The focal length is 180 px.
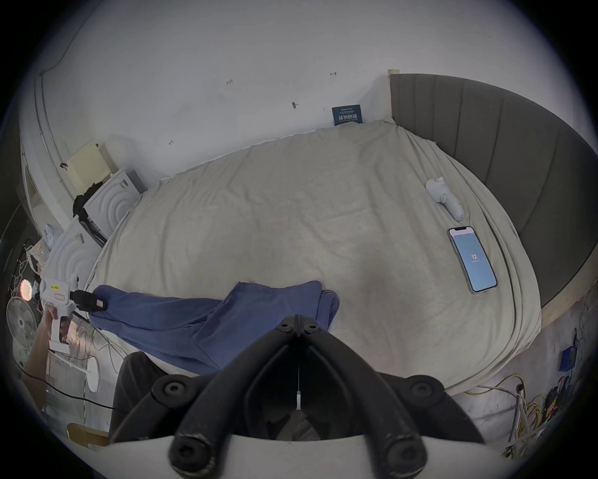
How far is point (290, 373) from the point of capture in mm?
78

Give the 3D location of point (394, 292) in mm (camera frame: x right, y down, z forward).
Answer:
(152, 84, 252)

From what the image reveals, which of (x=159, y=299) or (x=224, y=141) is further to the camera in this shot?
(x=224, y=141)

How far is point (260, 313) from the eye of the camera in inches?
11.00

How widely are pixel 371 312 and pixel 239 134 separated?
1246 millimetres

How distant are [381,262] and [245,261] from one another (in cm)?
27.0

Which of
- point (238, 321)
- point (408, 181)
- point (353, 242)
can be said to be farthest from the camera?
point (408, 181)

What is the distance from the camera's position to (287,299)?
0.285 meters

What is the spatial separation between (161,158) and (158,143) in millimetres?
143

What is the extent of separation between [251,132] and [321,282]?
1.125 metres

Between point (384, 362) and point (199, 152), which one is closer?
point (384, 362)

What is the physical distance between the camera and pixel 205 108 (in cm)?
87.3

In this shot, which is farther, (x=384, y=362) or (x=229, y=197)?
(x=229, y=197)

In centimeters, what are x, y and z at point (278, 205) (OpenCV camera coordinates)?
(-5.4, -8.9, 46.6)

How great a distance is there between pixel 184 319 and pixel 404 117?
3.664ft

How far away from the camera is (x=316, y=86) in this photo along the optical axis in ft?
2.615

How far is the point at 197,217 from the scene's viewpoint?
542mm

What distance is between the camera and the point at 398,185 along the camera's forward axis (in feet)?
1.310

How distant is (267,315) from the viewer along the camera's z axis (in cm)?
27.3

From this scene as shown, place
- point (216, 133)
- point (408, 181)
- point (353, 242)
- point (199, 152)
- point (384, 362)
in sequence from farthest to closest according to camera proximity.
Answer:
1. point (199, 152)
2. point (216, 133)
3. point (408, 181)
4. point (353, 242)
5. point (384, 362)

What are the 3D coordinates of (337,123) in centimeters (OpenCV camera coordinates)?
(23.9, -72.5, 95.3)

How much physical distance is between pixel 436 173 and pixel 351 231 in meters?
0.328

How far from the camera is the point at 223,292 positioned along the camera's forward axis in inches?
12.99
